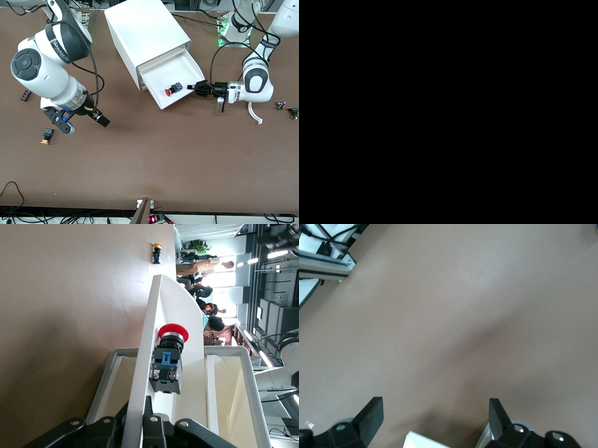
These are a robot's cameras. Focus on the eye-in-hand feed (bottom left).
The scene depth at the button at column 168, row 359 is 19.8 cm.
The distance of the button at column 168, row 359 from the surface at column 63, row 307 is about 18.3 cm.
From where the picture was taken, the surface at column 164, row 255 is about 102.5 cm away.
Between the surface at column 63, row 261 and the surface at column 59, row 436, the one closer to the camera is the surface at column 59, row 436.
